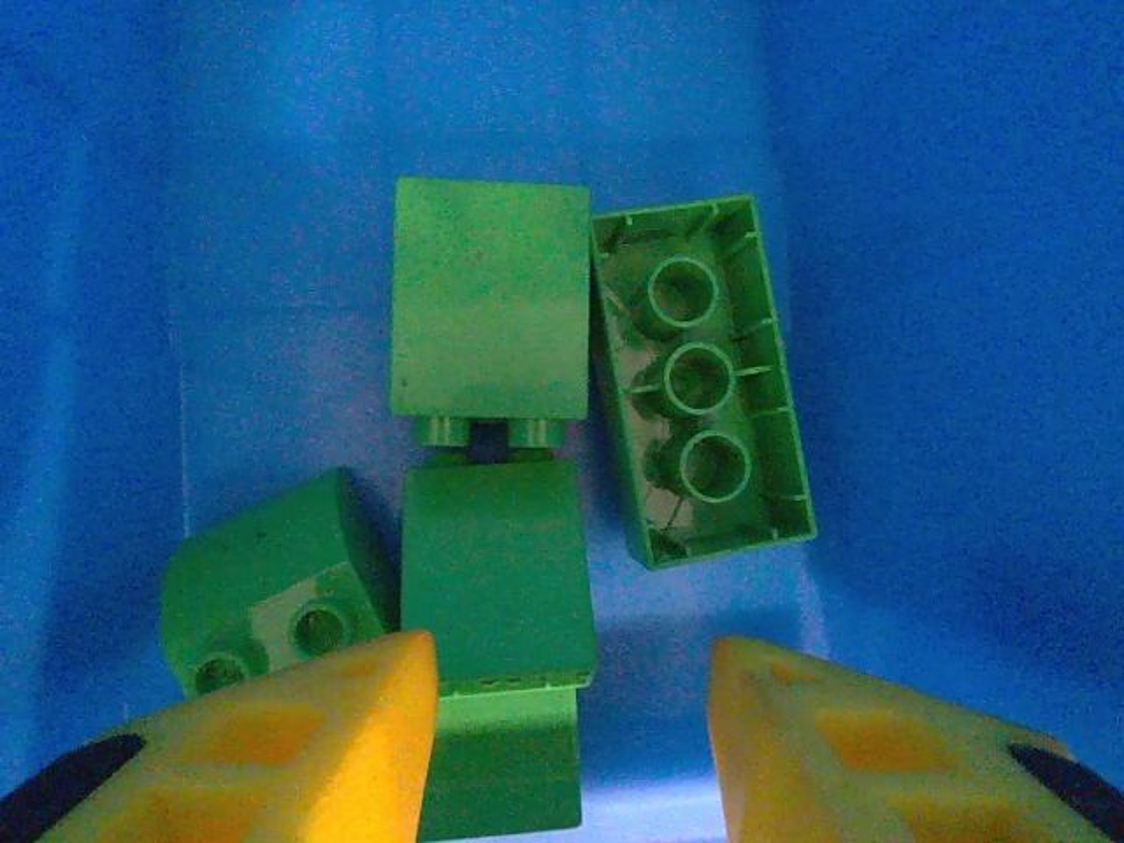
Q1. Of the green brick @ (489,341) and the green lego @ (689,350), how many sit further right in the photo than the green lego @ (689,350): one or none?
(A) none
(B) one
A1. (A)

Q2. Drawing a vertical line through the green brick @ (489,341), how many of the green lego @ (689,350) and the green brick @ (489,341) lie strictly to its right in the picture: one or none?
(A) none
(B) one
A2. (B)

